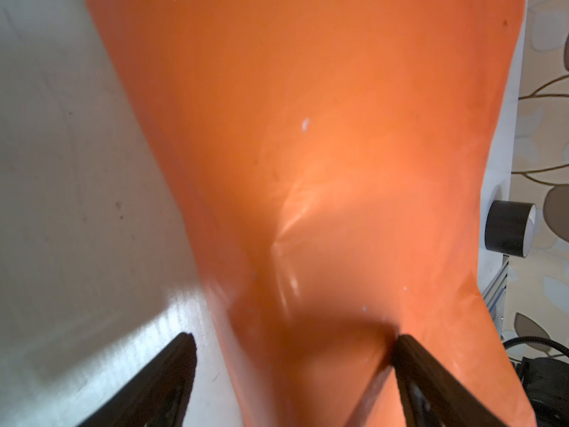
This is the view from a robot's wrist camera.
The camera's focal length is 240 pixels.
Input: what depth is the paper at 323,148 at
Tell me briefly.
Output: Roughly 52 millimeters from the viewpoint.
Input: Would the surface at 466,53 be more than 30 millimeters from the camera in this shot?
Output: Yes.
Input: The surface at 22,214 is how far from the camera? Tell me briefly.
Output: Approximately 83 millimeters.
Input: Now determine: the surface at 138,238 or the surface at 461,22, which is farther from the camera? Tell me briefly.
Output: I'd go with the surface at 138,238.
